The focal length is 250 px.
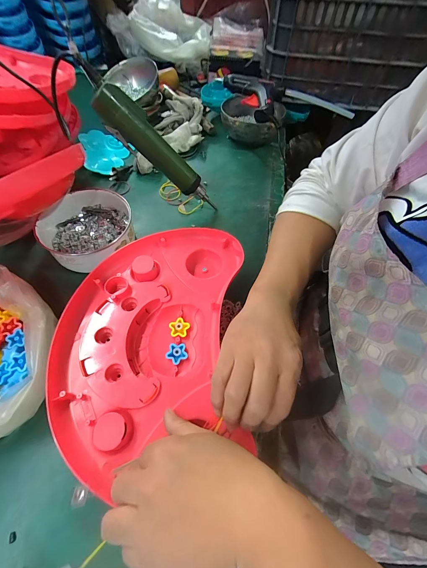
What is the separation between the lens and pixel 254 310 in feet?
0.906

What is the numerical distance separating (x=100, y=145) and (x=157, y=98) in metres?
0.190

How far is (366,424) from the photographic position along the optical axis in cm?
19.1

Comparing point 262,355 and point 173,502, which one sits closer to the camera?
point 173,502

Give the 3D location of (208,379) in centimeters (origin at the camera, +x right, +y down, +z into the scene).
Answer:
(-0.6, 11.3, 29.5)

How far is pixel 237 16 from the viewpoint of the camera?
0.691 meters

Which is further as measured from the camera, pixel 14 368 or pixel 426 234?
pixel 14 368

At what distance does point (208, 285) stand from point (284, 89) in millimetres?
526

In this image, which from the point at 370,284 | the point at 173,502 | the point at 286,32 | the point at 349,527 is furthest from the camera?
the point at 286,32

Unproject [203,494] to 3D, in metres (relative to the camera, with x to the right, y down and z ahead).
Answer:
(-0.007, 0.140, 0.165)

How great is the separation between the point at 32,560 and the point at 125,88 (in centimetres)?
81.3

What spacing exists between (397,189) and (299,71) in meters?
0.527

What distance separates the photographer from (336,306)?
0.768 feet

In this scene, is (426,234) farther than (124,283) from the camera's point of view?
No

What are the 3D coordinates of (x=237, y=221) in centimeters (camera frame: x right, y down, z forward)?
(4.6, -12.2, 49.0)

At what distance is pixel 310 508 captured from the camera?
0.535 feet

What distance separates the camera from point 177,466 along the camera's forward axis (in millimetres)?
178

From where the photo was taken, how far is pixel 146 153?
39.8 cm

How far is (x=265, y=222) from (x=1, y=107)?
1.528 feet

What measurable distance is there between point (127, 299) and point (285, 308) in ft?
0.694

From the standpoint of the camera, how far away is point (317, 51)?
523 mm

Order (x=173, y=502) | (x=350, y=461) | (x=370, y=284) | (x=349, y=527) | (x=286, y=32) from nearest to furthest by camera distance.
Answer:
(x=173, y=502) < (x=370, y=284) < (x=350, y=461) < (x=349, y=527) < (x=286, y=32)

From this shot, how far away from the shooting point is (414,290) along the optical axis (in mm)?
172
